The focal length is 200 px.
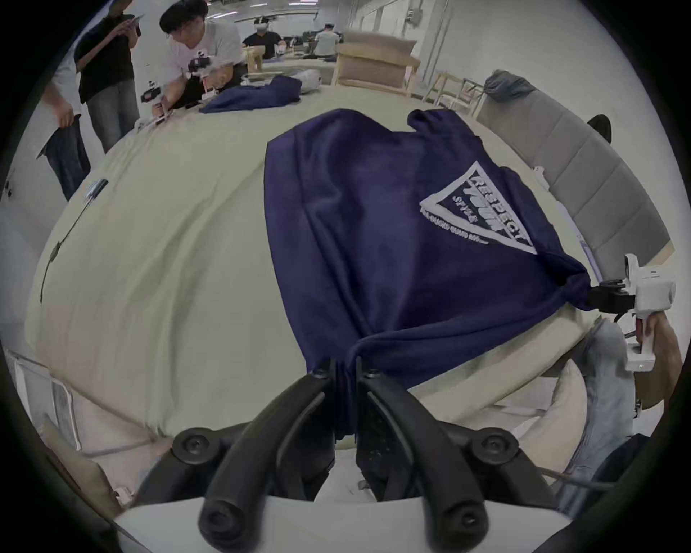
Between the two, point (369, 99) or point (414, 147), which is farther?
point (369, 99)

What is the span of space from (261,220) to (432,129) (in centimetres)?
46.6

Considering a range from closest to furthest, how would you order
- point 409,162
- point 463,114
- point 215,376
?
point 215,376 < point 409,162 < point 463,114

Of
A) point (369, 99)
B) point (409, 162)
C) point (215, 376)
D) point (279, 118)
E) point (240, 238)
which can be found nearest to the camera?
point (215, 376)

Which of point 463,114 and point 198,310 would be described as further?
point 463,114

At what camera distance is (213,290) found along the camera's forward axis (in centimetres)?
18.9

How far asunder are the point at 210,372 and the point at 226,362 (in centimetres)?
2.0

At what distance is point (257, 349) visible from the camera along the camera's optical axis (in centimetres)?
17.0

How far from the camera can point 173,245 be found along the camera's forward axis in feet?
0.65

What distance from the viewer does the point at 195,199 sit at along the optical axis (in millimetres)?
228

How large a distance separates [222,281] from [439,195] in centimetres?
29.3

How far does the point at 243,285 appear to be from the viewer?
0.637 ft

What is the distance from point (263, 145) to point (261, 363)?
13.63 inches

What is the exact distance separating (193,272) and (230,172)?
167mm

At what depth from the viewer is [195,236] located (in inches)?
8.08

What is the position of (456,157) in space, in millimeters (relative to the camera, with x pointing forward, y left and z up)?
(333, -227, 246)

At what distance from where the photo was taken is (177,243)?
0.20 m

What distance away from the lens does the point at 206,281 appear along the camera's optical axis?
191mm

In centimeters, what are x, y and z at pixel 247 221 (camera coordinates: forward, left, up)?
(22.3, 11.9, 6.7)

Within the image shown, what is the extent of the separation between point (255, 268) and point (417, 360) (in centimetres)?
17.6

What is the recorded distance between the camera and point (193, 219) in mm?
214

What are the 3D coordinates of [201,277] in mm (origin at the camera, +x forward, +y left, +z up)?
(191, 159, 0)
